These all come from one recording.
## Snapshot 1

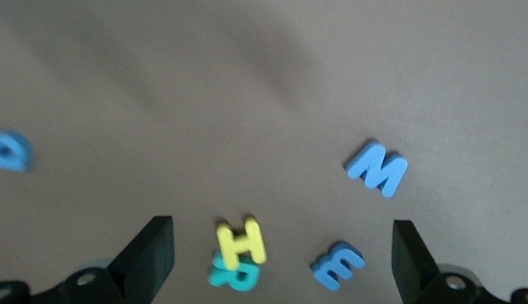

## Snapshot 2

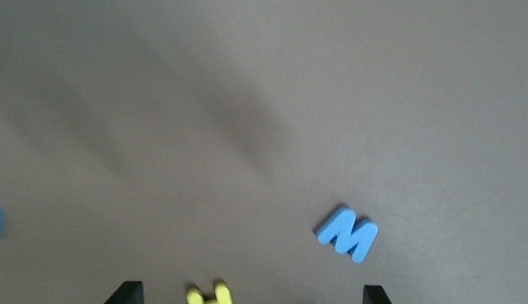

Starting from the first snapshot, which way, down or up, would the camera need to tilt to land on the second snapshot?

Up.

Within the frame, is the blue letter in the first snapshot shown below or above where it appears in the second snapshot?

Above.

